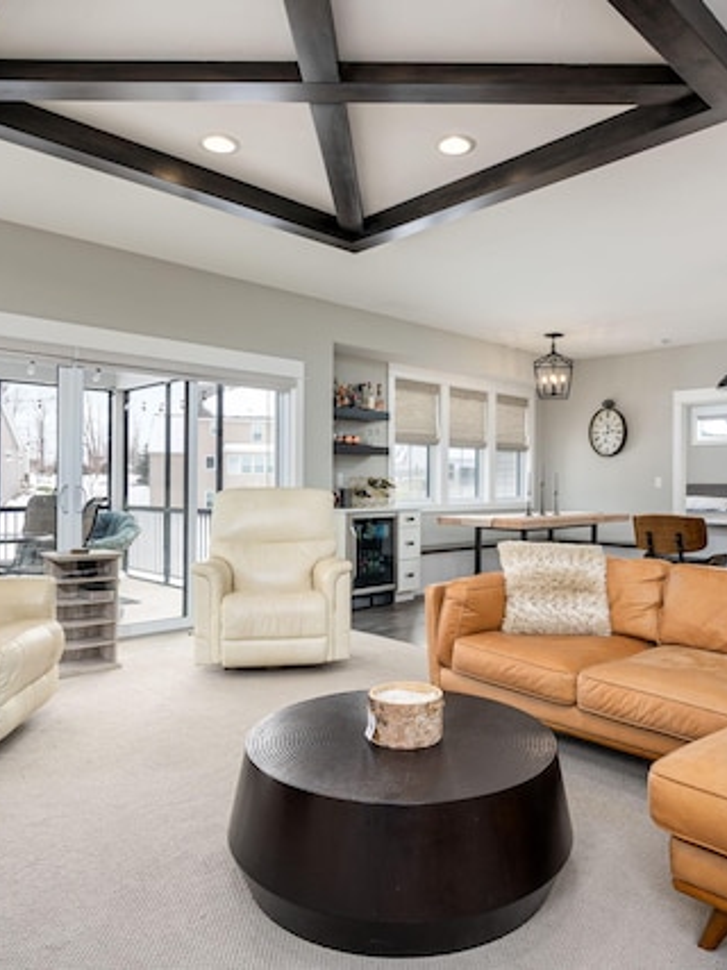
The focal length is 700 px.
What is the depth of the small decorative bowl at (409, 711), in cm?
191.6
